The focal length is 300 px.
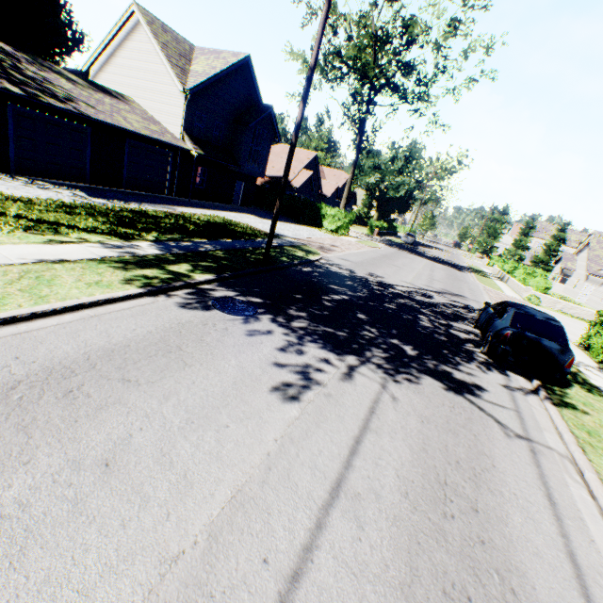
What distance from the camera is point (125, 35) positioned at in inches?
842

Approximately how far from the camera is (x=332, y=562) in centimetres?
280

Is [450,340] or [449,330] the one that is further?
[449,330]

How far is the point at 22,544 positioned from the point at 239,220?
20.3 meters

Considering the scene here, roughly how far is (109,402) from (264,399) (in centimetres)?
202

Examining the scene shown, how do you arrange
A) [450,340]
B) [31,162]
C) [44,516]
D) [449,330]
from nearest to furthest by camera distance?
1. [44,516]
2. [450,340]
3. [449,330]
4. [31,162]

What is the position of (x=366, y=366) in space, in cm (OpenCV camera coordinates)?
(141, 141, 647)

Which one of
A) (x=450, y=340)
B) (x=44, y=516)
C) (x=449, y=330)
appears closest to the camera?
(x=44, y=516)

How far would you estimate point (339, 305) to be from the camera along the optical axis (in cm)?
977

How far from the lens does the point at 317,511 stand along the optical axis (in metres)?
3.21

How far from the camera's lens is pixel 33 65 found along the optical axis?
15.8 metres

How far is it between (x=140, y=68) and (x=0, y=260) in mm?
22538

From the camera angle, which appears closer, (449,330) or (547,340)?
(547,340)

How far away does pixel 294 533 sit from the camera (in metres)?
2.94

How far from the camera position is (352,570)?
9.14 feet

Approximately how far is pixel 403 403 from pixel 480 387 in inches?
109

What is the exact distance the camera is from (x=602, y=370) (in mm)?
10969

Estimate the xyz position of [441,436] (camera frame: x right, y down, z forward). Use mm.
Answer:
(2311, 2233, 4980)

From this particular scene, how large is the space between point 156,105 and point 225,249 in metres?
16.7

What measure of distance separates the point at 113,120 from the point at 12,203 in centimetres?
916

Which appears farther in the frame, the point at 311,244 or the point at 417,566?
the point at 311,244

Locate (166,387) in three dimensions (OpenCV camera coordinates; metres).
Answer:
(-1.91, 1.22, 4.27)

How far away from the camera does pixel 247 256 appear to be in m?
11.9
